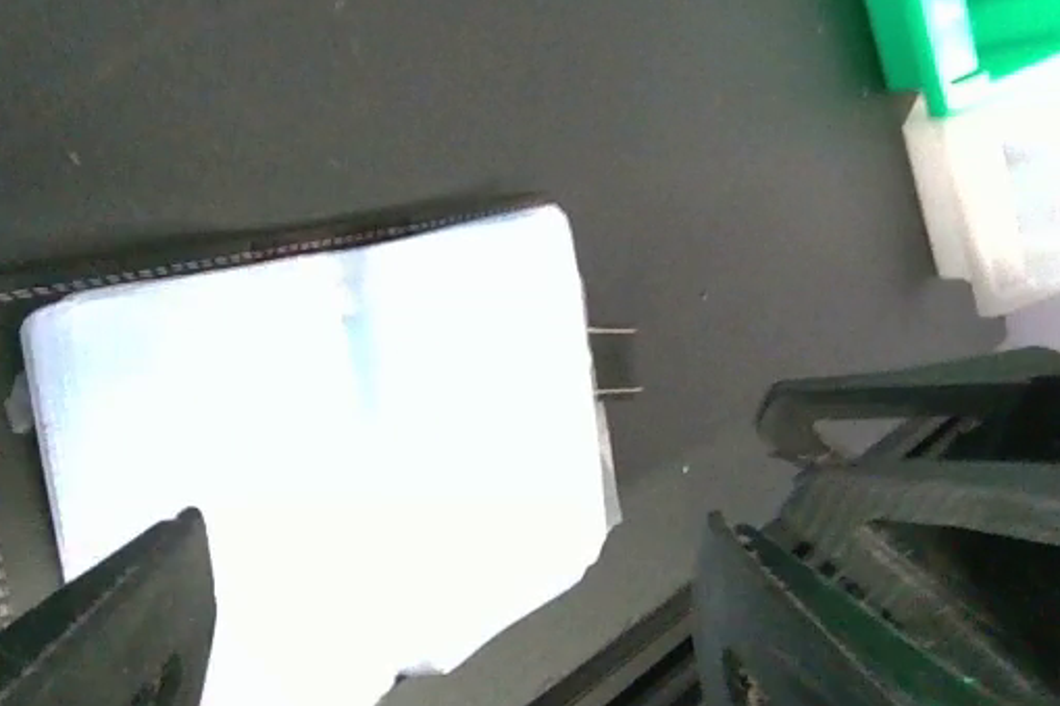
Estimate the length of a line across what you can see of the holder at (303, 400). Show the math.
Actual size ≈ 9.6 cm
Edges: (289, 257), (373, 702)
Apparent size = √((373 − 289)² + (702 − 257)²) = 453 px
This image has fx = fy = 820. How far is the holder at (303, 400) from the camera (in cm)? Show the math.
Distance = focal length × actual size / apparent size = 820 × 9.6 / 453 = 17.4 cm
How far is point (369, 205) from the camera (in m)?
0.189
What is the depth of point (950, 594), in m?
0.176
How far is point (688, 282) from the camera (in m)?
0.281
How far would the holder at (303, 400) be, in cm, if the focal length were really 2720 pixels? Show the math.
Distance = focal length × actual size / apparent size = 2720 × 9.6 / 453 = 57.6 cm
